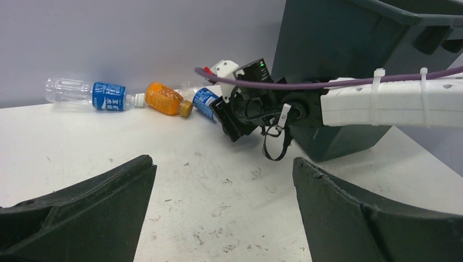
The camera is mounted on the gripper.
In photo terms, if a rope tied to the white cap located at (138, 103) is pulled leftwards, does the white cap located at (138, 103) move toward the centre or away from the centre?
Away from the centre.
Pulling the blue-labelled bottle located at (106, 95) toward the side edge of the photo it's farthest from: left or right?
Right.
